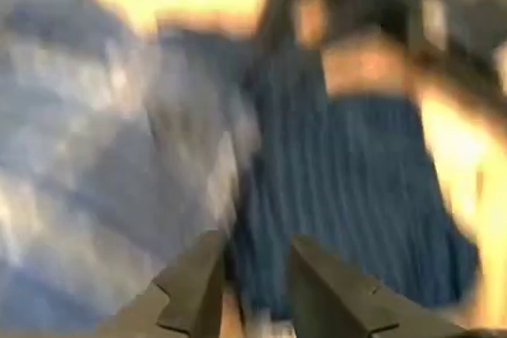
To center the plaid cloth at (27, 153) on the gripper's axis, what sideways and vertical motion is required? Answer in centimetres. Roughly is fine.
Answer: Left: 15 cm, then down: 3 cm
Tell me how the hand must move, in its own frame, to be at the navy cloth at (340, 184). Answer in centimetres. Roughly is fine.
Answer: Right: 9 cm, then down: 7 cm, then forward: 24 cm
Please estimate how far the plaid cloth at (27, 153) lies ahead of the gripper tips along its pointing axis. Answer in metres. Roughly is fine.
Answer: Roughly 0.19 m
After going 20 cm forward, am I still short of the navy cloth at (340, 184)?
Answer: Yes
